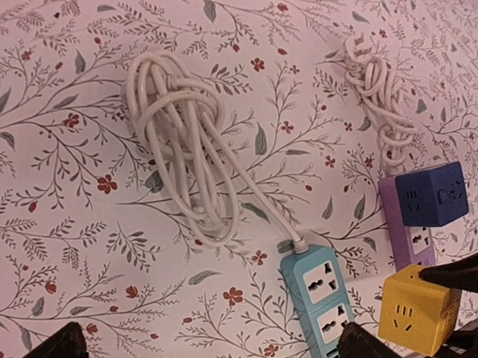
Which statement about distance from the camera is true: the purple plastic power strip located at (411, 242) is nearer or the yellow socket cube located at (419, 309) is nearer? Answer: the yellow socket cube is nearer
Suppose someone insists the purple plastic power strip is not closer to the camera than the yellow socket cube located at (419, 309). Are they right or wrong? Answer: right
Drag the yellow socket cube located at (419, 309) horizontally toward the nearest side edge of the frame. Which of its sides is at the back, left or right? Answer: left
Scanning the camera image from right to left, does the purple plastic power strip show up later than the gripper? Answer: no
